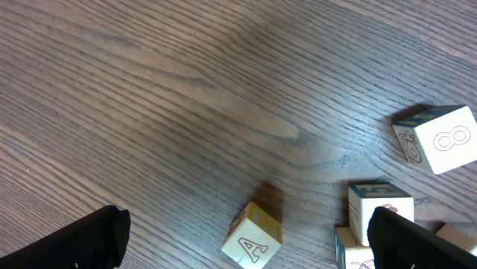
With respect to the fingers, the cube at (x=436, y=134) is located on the right.
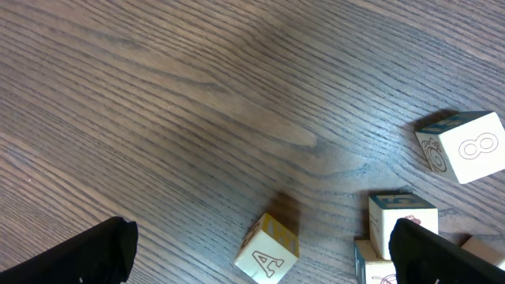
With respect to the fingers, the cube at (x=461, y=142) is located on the right.
